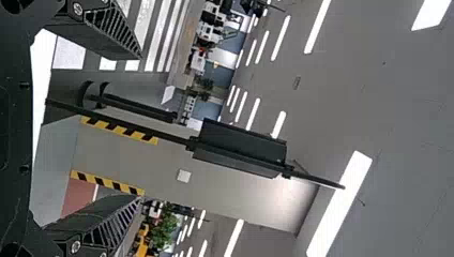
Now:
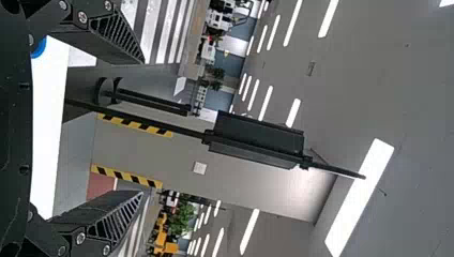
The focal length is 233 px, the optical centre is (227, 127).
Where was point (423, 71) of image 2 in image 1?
[398, 87]
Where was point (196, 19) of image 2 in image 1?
[187, 30]
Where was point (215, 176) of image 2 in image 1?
[199, 184]
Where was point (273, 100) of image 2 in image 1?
[260, 111]
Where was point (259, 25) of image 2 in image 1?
[249, 39]
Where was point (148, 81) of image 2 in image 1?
[135, 88]
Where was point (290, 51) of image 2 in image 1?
[277, 65]
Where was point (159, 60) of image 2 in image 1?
[147, 68]
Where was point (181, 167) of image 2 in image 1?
[165, 175]
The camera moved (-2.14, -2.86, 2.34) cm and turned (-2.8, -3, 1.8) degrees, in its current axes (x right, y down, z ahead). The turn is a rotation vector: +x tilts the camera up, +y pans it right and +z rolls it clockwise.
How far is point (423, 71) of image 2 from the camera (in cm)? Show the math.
Same point in image 1: (398, 87)
Lens distortion: small
Corrected for the turn = (398, 87) rotated by (2.8, 3, -1.8) degrees = (418, 67)
Disparity in x = 418 - 423 = -5 px, too small to triangulate
Depth: about 186.1 cm
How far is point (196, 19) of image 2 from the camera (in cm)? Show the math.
Same point in image 1: (187, 30)
Lens distortion: small
Corrected for the turn = (187, 30) rotated by (2.8, 3, -1.8) degrees = (195, 18)
Disparity in x = 195 - 196 = -1 px, too small to triangulate
Depth: about 636.4 cm
